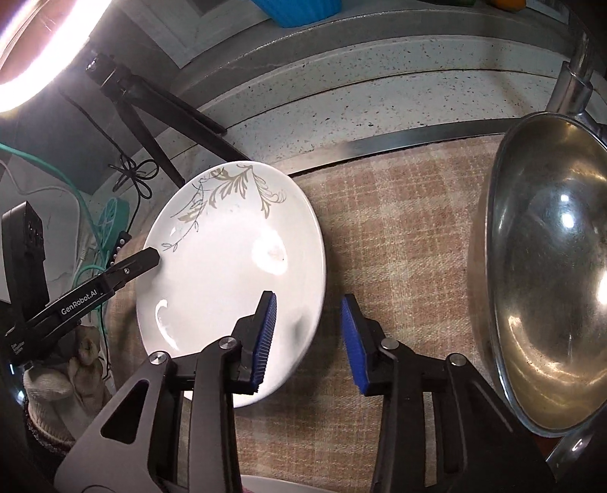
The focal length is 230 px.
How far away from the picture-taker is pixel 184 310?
177 mm

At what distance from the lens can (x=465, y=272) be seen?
11.4 cm

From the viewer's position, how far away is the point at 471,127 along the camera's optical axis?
0.161 m

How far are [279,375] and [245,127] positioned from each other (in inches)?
11.06

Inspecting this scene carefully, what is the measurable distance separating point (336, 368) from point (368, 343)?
60 millimetres

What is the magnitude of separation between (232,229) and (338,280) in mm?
97

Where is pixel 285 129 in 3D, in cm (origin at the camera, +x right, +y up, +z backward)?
(-2.2, 12.5, -24.5)

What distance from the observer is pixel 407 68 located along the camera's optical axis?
20.0 centimetres

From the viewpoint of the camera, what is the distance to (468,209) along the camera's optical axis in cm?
12.4

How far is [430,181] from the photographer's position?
13.9 cm

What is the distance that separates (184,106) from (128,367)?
1.045ft

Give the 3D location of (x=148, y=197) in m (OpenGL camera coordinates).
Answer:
(-0.251, 0.068, -0.313)

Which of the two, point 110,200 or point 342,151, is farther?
point 110,200

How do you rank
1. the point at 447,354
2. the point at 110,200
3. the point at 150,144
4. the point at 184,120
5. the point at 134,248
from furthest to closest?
the point at 110,200
the point at 134,248
the point at 150,144
the point at 184,120
the point at 447,354

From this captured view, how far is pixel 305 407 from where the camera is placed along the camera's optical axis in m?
0.122

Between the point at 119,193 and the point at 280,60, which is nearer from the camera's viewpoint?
the point at 280,60

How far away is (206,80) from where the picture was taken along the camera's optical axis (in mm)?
219
